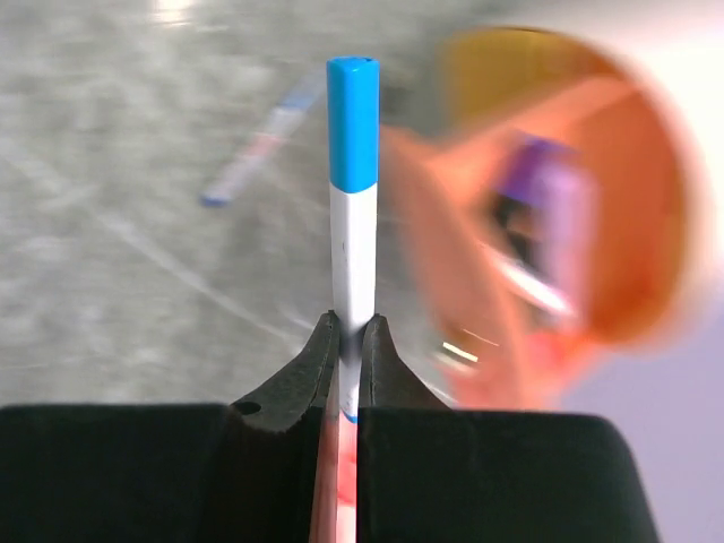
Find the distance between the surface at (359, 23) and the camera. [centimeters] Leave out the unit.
34.0
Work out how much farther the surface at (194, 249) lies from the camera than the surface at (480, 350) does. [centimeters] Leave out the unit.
12.1
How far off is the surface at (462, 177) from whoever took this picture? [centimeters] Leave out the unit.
21.0
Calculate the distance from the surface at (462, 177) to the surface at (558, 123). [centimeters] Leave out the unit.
6.4
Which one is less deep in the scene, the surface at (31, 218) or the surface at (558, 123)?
surface at (558, 123)
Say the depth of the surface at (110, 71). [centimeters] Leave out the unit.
26.9
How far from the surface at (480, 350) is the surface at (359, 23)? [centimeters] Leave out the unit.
26.7
